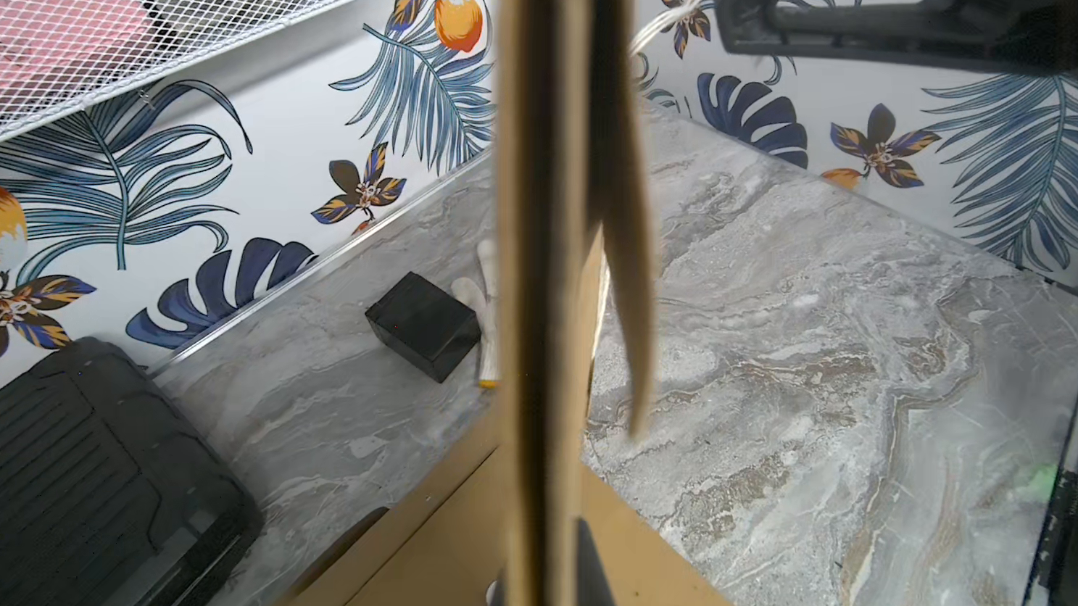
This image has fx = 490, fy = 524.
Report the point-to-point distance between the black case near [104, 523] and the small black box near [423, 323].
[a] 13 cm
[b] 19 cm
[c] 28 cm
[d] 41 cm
c
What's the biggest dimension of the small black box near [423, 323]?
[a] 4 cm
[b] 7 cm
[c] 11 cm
c
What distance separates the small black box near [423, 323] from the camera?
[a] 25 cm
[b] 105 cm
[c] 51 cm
c
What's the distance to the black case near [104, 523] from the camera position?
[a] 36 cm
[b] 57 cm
a
